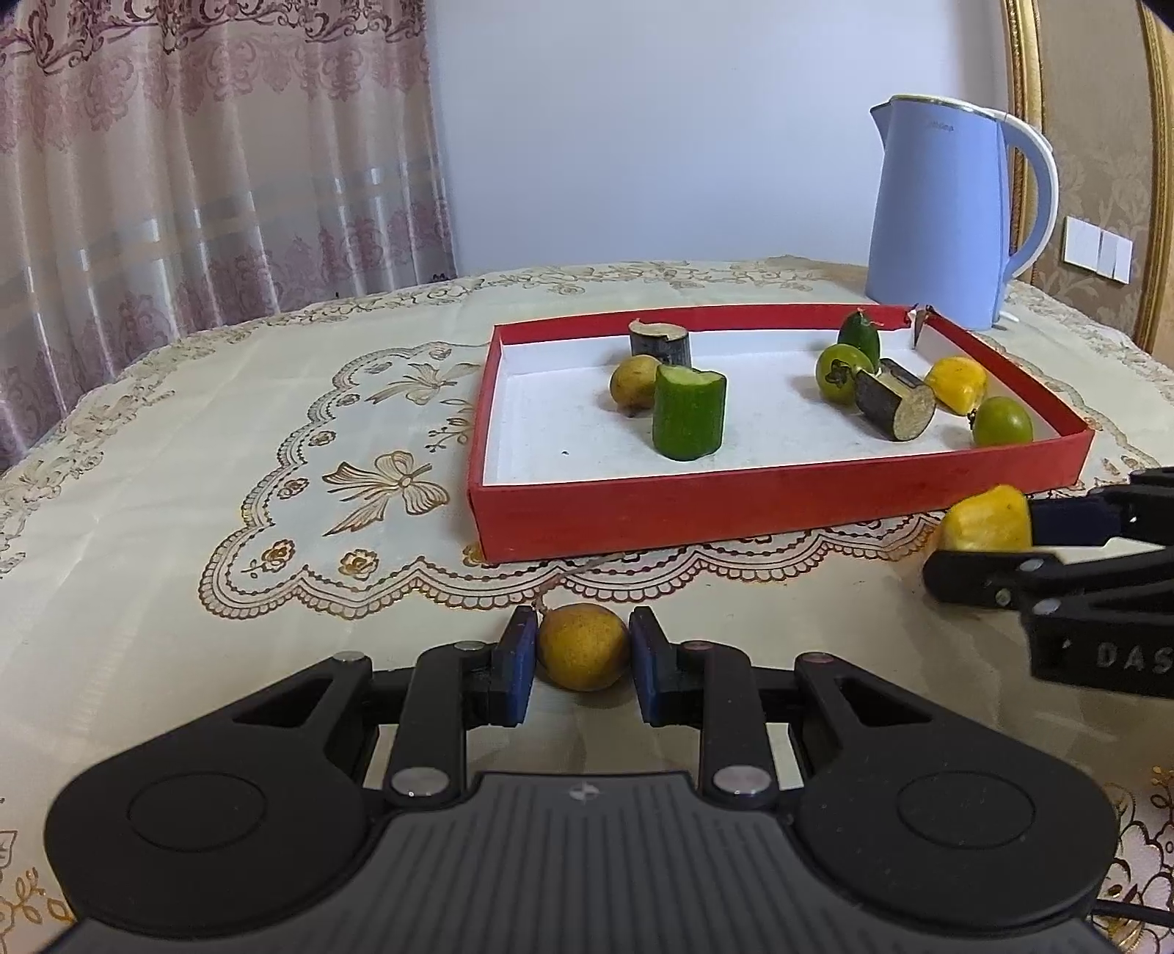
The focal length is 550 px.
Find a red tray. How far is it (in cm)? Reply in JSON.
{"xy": [734, 507], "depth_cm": 19.2}
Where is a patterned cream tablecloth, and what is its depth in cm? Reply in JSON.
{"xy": [294, 456], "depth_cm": 28.5}
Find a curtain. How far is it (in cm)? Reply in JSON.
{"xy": [184, 184], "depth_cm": 62.6}
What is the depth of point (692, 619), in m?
0.178
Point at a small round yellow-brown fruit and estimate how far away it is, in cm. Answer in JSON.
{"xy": [584, 648], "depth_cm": 13.5}
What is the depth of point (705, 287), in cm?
50.6
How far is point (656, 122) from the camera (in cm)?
97.8
